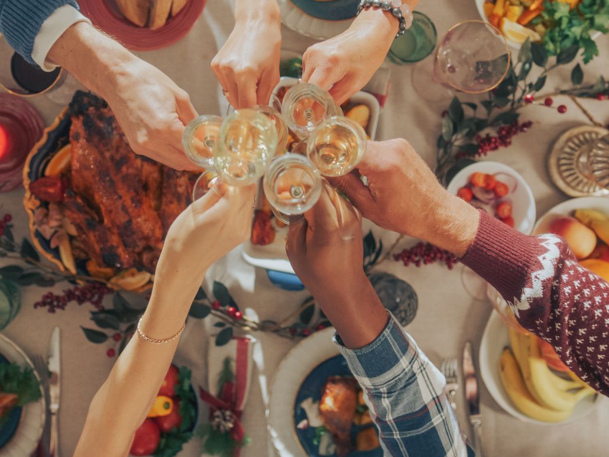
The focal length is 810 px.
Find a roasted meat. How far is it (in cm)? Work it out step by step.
Location: (117, 191)
Endpoints: (80, 91), (151, 272)
Span in the image = √((151 - 80)² + (272 - 91)²) = 194 px
Real span ≈ 27.9 cm
Distance = focal length · real span / span in the image = 810 · 27.9 / 194 = 116.5 cm
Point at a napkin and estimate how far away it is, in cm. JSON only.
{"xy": [242, 384], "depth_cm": 123.4}
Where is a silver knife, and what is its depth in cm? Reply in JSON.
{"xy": [54, 399], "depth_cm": 122.3}
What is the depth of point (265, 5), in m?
1.081
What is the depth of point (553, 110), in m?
1.260
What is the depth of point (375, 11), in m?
1.098
